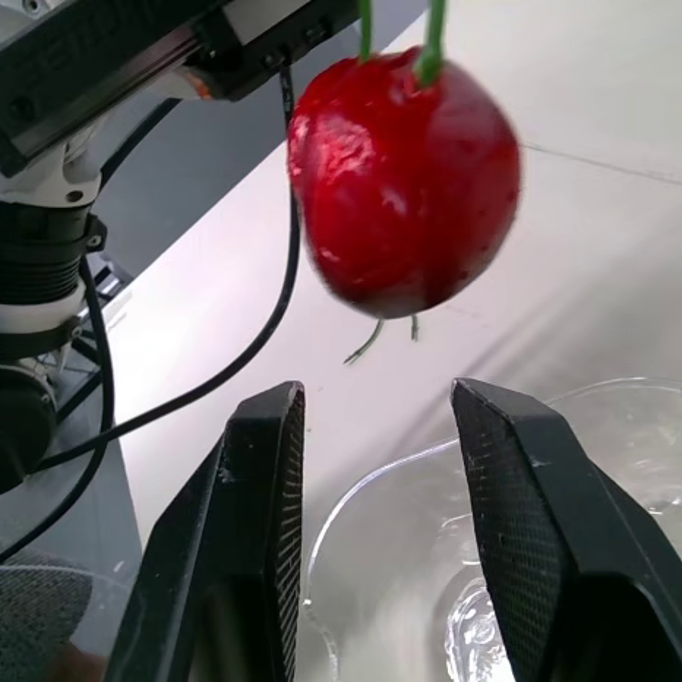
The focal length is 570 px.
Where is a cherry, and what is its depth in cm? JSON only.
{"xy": [406, 185], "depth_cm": 6.4}
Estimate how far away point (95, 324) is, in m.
0.268
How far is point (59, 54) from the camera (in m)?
0.109
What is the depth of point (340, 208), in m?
0.067
